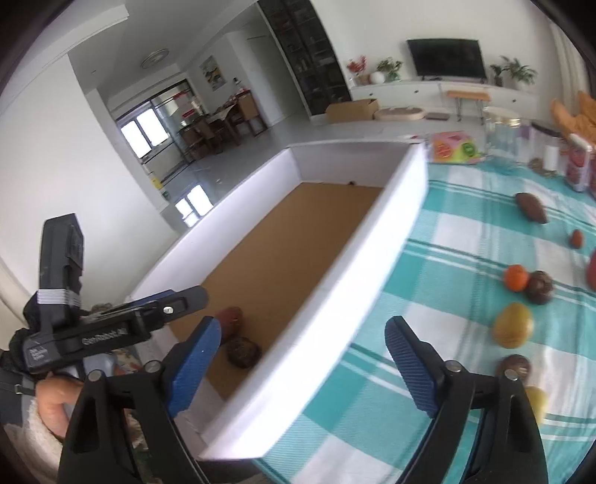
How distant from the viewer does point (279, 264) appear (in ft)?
1.136

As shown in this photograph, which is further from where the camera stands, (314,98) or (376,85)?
(314,98)

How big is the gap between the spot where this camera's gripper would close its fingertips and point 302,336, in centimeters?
2.8

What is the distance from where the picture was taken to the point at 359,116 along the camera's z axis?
230.4 centimetres

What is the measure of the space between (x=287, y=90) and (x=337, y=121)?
208.7 cm

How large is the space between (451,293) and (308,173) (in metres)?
0.401

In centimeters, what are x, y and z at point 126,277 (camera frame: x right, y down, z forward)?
(-158.5, 19.3, 162.7)

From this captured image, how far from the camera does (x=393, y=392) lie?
0.578 feet

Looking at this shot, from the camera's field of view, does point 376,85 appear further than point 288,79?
No

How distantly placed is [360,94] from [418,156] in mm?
2872

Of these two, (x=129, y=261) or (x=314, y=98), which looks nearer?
(x=129, y=261)

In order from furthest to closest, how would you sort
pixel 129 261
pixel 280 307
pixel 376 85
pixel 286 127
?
pixel 286 127, pixel 376 85, pixel 129 261, pixel 280 307

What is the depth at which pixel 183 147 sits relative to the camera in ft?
14.131

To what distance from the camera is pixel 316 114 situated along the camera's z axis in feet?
9.705

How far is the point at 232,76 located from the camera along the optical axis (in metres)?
3.226

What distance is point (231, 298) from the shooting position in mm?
333

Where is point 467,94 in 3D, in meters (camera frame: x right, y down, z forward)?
(1.671, -1.628, 1.408)

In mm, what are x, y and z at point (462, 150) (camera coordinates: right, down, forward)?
(344, -226, 364)

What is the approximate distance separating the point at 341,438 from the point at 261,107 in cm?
455.3

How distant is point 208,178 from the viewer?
9.424ft

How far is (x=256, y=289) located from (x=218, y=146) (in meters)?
4.493

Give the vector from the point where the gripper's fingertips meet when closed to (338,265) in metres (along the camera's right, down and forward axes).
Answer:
(0.027, -0.029, 0.048)

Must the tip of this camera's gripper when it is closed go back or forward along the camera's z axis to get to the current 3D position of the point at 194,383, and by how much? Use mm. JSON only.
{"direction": "back", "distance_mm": 53}

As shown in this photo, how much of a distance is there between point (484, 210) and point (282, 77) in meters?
4.767

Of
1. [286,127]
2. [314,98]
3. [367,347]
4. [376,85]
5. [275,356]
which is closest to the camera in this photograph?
[275,356]

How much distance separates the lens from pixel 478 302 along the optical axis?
19.5 centimetres

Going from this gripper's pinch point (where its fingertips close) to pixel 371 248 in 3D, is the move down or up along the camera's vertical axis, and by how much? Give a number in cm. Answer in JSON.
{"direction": "up", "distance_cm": 4.3}
